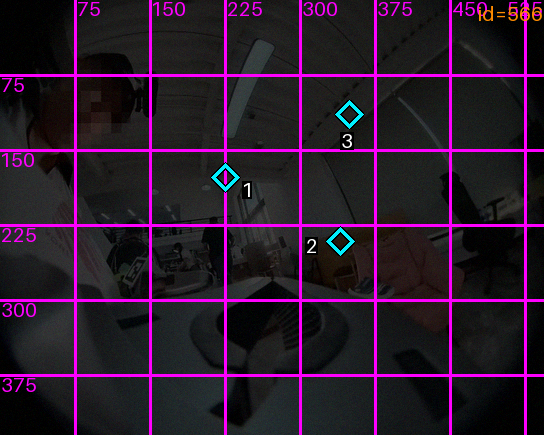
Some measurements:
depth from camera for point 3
1.50 m

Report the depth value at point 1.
2.36 m

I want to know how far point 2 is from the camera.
1.98 m

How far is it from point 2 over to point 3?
2.05 m

